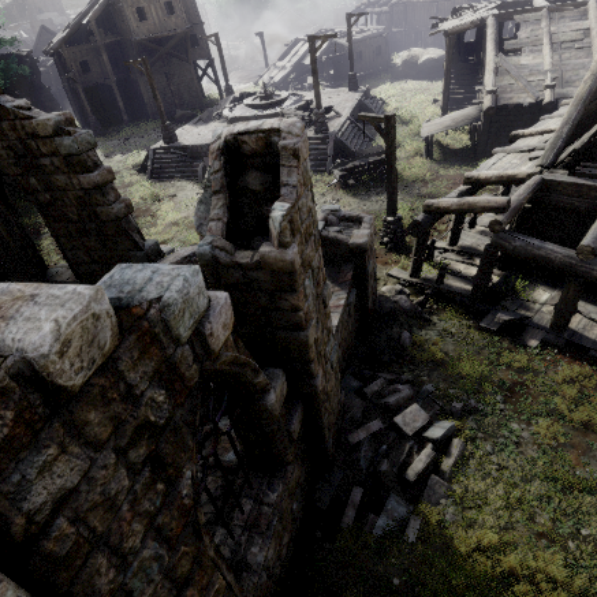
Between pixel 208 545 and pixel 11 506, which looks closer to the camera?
pixel 11 506

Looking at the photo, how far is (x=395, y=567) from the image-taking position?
6.67 m

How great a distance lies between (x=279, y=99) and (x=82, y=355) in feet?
98.4

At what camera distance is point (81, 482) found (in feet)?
8.85

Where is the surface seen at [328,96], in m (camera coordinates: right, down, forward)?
(2.27, -14.83, 33.05)

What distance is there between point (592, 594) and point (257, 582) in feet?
16.1

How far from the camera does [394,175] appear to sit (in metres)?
15.5

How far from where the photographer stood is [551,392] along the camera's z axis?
32.0ft

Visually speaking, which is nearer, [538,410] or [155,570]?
[155,570]

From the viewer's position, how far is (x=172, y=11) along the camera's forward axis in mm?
37773

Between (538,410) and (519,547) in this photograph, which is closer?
(519,547)

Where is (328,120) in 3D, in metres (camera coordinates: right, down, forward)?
(1.90, -10.90, 27.60)

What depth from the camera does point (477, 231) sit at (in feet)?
54.0

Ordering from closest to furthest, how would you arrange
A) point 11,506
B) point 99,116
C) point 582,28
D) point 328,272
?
point 11,506 < point 328,272 < point 582,28 < point 99,116

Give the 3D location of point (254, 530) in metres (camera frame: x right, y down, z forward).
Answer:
(-0.59, 3.19, 5.83)

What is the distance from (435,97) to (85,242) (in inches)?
1169

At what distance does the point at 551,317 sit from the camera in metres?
11.9

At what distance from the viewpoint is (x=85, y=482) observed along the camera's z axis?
2731 mm

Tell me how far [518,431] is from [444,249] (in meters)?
8.40

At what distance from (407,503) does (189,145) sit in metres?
25.3

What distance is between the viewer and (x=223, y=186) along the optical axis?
5994 millimetres

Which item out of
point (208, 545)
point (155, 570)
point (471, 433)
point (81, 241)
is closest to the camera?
point (155, 570)

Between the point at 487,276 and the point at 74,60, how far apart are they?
135 ft
